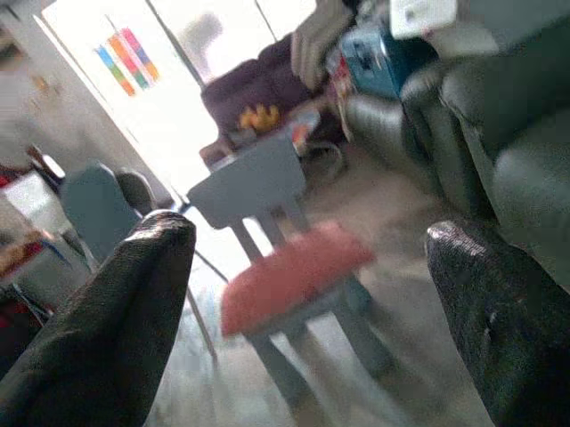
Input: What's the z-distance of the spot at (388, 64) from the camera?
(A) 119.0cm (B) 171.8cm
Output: (A)
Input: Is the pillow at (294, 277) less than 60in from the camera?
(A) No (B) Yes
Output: (B)
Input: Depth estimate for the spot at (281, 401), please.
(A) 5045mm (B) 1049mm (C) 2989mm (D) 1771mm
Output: (B)
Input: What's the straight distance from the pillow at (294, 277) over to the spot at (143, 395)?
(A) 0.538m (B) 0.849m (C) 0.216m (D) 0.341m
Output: (B)
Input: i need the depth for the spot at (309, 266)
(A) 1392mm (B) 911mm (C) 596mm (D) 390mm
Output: (B)
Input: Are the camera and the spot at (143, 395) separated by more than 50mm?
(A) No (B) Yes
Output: (B)
